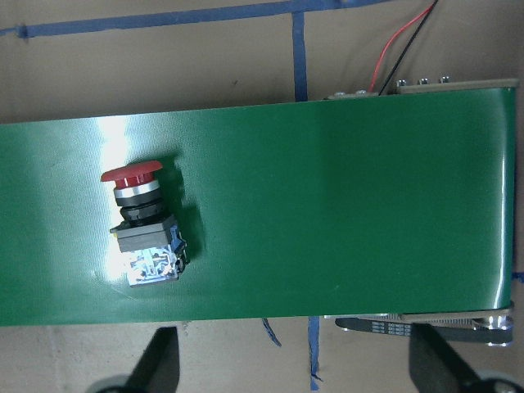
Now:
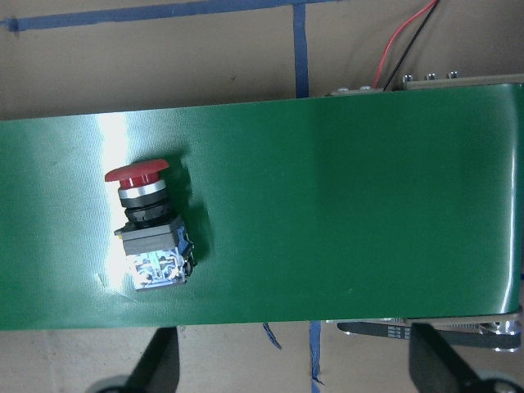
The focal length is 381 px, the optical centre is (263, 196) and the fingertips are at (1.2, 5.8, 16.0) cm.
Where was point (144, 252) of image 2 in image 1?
[138, 249]
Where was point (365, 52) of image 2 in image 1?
[361, 58]
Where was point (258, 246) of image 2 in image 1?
[250, 244]
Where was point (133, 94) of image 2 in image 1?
[137, 98]
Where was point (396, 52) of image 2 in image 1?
[391, 58]
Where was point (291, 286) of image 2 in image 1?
[287, 283]
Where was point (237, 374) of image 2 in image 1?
[238, 371]
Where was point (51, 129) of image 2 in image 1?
[51, 132]
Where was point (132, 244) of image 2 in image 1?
[126, 241]
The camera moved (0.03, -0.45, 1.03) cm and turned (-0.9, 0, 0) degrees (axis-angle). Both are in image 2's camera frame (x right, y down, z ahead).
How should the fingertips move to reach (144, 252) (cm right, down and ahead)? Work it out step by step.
Same point in image 1: (138, 249)
Lens distortion: small
Without the rotation = (138, 249) rotated by (0.9, 0, 0) degrees = (138, 243)
Shift in y = 243 - 252 = -9 px, too small to triangulate
Depth by eye ~ 24.0 cm
Right of the camera = (x - centre x) * depth / focal length = (144 - 263) * 24.0 / 381 = -7.5 cm
Down from the camera = (y - centre y) * depth / focal length = (252 - 196) * 24.0 / 381 = 3.5 cm
Offset = (right, down, depth) - fingertips = (-7.5, 3.5, 24.0) - (1.2, 5.8, 16.0) = (-8.7, -2.3, 8.0) cm
Between the fingers? no
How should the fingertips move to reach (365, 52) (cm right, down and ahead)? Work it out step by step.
Same point in image 1: (361, 58)
Lens distortion: small
Without the rotation = (361, 58) rotated by (0.9, 0, 0) degrees = (362, 51)
Shift in x = 362 - 365 = -3 px, too small to triangulate
Depth by eye ~ 30.0 cm
Right of the camera = (x - centre x) * depth / focal length = (365 - 263) * 30.0 / 381 = 8.0 cm
Down from the camera = (y - centre y) * depth / focal length = (52 - 196) * 30.0 / 381 = -11.3 cm
Offset = (right, down, depth) - fingertips = (8.0, -11.3, 30.0) - (1.2, 5.8, 16.0) = (6.8, -17.1, 14.0) cm
Between the fingers? no
